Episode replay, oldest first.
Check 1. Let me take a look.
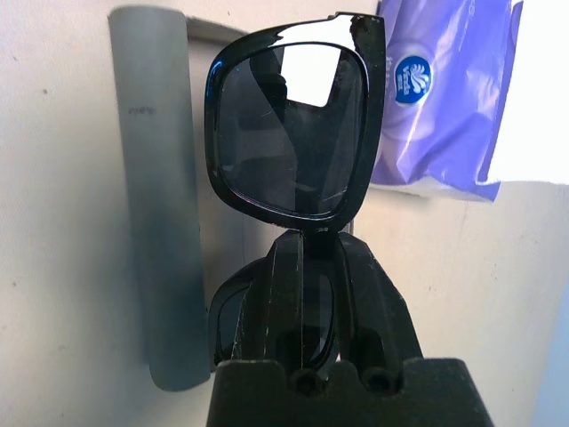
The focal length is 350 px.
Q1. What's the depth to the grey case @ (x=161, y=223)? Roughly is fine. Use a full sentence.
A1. Along the camera's viewing axis, the grey case @ (x=161, y=223) is 13 centimetres out.

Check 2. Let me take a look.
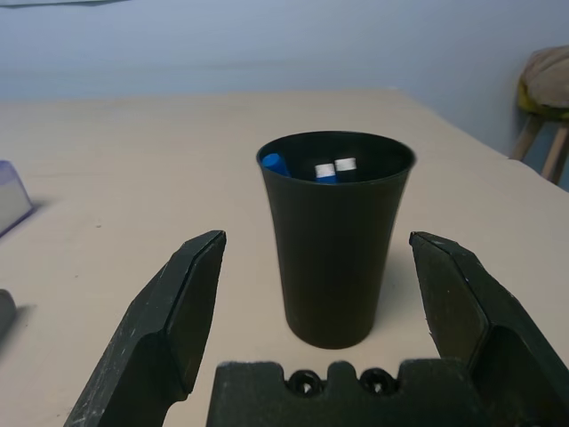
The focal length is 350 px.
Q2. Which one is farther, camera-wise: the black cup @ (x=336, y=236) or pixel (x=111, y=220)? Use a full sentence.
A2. Comparing pixel (x=111, y=220) and the black cup @ (x=336, y=236), the more distant object is pixel (x=111, y=220).

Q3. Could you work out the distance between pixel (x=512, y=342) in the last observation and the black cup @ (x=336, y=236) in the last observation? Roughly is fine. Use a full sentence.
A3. The distance of pixel (x=512, y=342) in the last observation from the black cup @ (x=336, y=236) in the last observation is about 10 centimetres.

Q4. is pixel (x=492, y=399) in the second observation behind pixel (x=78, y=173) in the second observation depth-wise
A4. no

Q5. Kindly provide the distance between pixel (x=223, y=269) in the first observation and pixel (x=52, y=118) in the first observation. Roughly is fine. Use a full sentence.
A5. The actual distance between pixel (x=223, y=269) in the first observation and pixel (x=52, y=118) in the first observation is close to 10 centimetres.

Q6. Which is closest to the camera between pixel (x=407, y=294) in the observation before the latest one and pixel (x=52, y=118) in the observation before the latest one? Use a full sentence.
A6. The nearer to the camera, of pixel (x=407, y=294) in the observation before the latest one and pixel (x=52, y=118) in the observation before the latest one, is pixel (x=52, y=118) in the observation before the latest one.

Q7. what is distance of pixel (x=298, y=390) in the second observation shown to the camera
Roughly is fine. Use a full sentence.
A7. The camera is separated from pixel (x=298, y=390) in the second observation shown by 6 centimetres.

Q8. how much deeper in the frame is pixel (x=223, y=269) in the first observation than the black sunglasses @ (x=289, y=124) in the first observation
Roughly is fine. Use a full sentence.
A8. The depth of pixel (x=223, y=269) in the first observation exceeds that of the black sunglasses @ (x=289, y=124) in the first observation by 8 centimetres.

